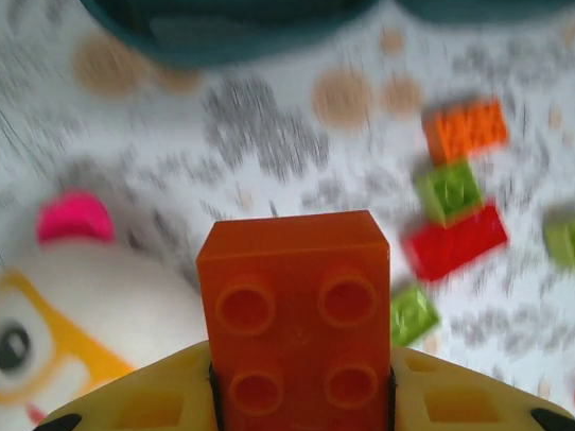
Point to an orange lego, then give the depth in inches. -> [294, 322], 2.7 inches
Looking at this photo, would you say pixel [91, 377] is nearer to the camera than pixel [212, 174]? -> Yep
